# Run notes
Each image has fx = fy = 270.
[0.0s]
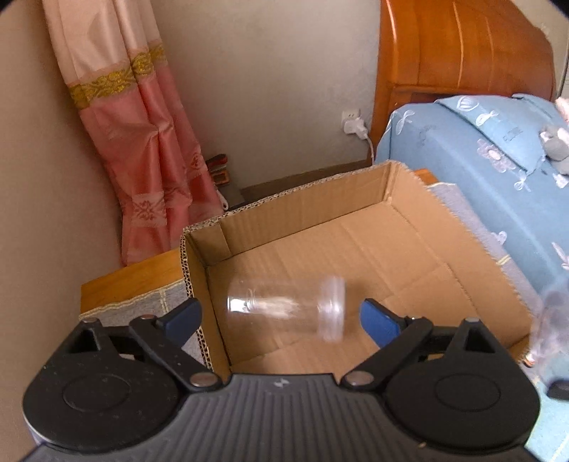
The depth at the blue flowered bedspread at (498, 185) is 516mm.
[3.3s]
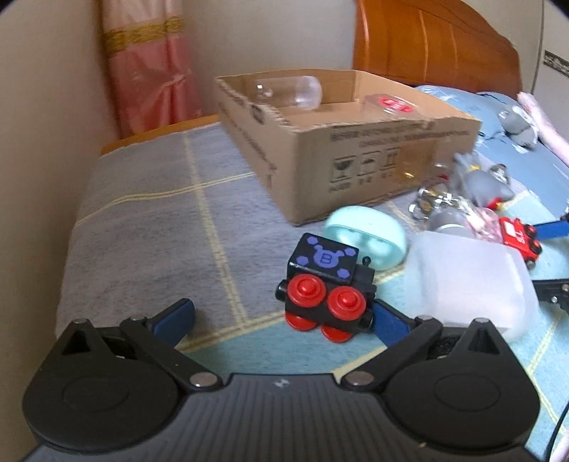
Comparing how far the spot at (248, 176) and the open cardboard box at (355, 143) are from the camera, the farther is the spot at (248, 176).
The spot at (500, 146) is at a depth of 667mm.
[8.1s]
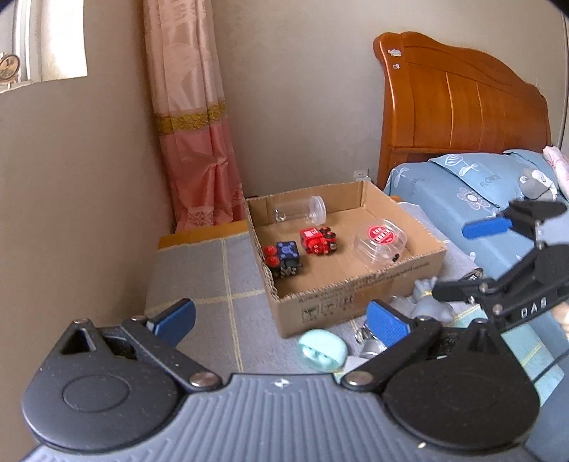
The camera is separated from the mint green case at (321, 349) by 281mm.
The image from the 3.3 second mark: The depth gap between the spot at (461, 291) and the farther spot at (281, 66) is 811mm.
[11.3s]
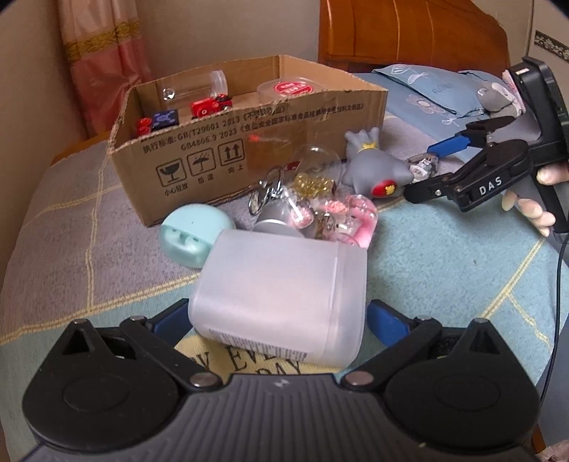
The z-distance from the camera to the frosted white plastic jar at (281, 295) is 120mm.
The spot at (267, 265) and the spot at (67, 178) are 321mm apart.
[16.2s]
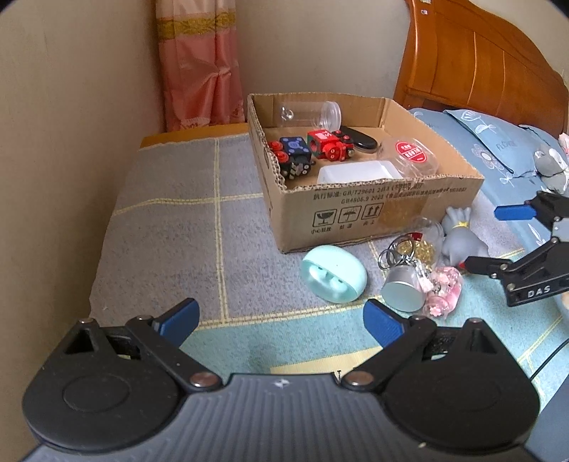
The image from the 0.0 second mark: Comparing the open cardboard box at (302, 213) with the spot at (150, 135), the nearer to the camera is the open cardboard box at (302, 213).
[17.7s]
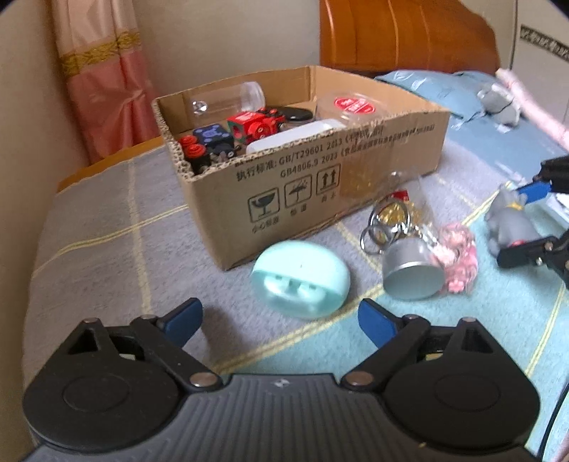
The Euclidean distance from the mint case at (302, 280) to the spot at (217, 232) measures 56mm.
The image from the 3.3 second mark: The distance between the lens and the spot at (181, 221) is 202mm.
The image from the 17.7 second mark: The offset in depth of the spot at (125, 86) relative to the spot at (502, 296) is 361mm.
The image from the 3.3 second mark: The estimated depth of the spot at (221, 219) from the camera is 206mm.
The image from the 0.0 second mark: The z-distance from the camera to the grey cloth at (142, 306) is 264mm.
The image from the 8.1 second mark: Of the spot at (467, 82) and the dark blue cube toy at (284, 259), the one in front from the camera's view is the dark blue cube toy at (284, 259).
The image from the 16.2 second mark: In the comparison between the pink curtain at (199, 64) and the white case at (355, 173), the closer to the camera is the white case.
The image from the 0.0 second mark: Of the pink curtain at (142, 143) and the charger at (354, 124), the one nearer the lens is the pink curtain.
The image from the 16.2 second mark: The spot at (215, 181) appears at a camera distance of 318mm.
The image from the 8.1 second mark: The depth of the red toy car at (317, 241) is 405mm.
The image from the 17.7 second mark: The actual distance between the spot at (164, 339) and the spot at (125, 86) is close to 705mm.
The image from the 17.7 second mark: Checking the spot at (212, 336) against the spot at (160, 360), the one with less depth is the spot at (160, 360).
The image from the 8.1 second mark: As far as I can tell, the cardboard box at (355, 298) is 310mm from the camera.
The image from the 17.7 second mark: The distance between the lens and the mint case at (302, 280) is 149mm.
